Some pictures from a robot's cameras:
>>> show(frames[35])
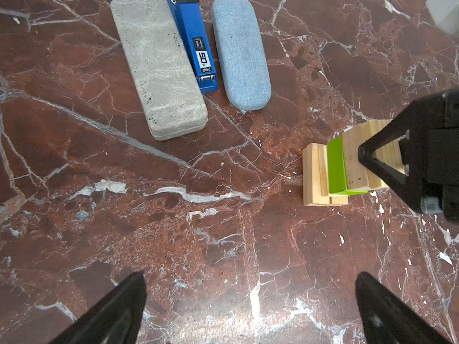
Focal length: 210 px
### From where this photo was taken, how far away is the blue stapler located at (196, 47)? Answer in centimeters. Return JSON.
{"answer_cm": 25.3}

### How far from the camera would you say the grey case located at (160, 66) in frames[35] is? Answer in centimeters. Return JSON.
{"answer_cm": 24.8}

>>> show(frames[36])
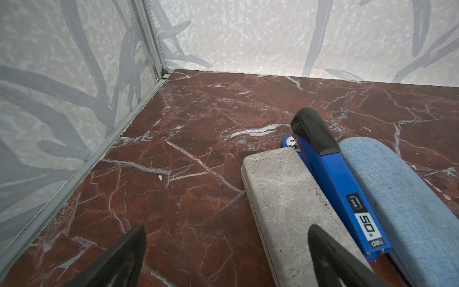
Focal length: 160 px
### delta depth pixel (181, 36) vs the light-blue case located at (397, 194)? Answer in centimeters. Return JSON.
{"answer_cm": 24.6}

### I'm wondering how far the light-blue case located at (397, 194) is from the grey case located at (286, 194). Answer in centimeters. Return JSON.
{"answer_cm": 10.3}

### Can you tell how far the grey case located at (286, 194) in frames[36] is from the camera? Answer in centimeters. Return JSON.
{"answer_cm": 15.6}

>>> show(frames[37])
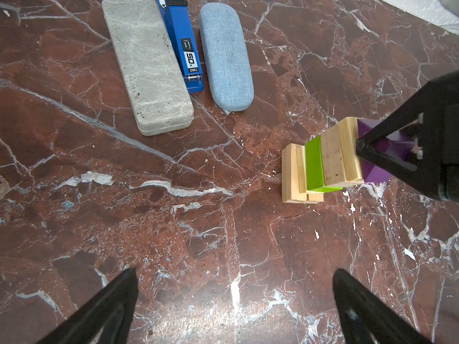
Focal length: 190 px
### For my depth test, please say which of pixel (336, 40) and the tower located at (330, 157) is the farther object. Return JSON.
{"answer": "pixel (336, 40)"}

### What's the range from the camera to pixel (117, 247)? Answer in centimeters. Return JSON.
{"answer_cm": 21.9}

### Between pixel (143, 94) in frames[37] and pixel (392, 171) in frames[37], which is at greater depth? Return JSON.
{"answer": "pixel (143, 94) in frames[37]"}

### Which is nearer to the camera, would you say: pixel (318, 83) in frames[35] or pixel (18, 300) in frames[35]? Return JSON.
{"answer": "pixel (18, 300) in frames[35]"}

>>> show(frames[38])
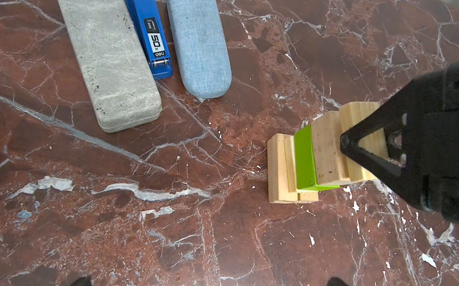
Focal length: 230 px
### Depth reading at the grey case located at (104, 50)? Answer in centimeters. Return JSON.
{"answer_cm": 23.8}

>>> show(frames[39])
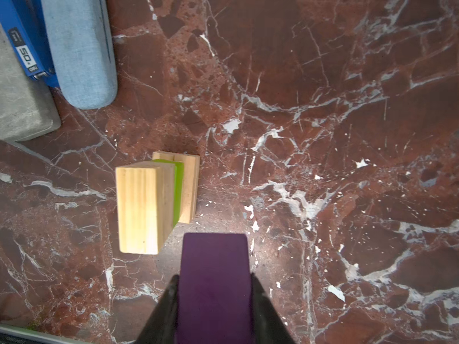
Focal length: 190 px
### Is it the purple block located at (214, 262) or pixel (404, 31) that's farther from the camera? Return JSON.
{"answer": "pixel (404, 31)"}

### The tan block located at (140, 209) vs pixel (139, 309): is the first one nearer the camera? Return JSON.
{"answer": true}

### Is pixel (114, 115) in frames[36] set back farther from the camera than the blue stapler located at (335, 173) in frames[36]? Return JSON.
{"answer": true}

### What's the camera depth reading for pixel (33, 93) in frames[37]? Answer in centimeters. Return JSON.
{"answer_cm": 23.0}

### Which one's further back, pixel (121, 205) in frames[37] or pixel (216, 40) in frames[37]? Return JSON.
{"answer": "pixel (216, 40) in frames[37]"}

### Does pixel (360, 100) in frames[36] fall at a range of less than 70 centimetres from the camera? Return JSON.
{"answer": true}

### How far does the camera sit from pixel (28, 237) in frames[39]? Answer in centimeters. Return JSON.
{"answer_cm": 26.3}

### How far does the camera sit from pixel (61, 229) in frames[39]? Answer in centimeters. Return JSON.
{"answer_cm": 26.0}

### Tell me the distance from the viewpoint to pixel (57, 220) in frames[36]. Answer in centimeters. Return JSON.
{"answer_cm": 17.8}

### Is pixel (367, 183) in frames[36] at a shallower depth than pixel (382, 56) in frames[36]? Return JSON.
{"answer": true}

